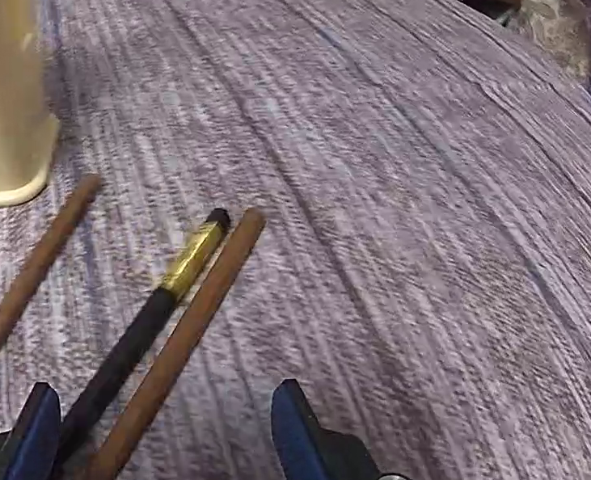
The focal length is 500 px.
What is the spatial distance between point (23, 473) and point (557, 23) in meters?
0.763

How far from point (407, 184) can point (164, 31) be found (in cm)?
18.2

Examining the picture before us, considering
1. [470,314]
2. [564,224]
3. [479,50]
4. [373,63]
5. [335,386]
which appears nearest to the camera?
[335,386]

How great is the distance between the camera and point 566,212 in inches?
8.77

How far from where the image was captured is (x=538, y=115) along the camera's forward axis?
0.286 metres

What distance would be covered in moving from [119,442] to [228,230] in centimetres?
8.5

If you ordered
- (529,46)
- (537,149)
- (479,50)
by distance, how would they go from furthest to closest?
(529,46), (479,50), (537,149)

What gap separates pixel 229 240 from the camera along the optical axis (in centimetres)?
17.4

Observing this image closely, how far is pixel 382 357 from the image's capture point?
0.153m

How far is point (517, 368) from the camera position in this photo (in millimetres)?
158

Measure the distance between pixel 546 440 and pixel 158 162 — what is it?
181 mm

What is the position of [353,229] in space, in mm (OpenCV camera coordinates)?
(22, -4, 189)

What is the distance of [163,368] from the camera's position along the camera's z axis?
13.7cm

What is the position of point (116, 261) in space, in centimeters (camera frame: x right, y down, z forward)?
(-6.0, 0.7, 16.1)

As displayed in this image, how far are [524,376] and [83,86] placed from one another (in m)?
0.240

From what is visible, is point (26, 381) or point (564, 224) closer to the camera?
point (26, 381)

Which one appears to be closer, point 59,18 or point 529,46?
point 59,18

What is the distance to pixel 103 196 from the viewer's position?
0.181 m

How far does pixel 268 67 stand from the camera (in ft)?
0.877

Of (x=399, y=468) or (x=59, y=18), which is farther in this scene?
(x=59, y=18)

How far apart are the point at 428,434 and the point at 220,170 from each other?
0.420 ft

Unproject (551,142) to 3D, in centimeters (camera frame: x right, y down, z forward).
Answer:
(15.8, -5.8, 26.8)

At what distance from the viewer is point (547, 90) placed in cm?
31.7
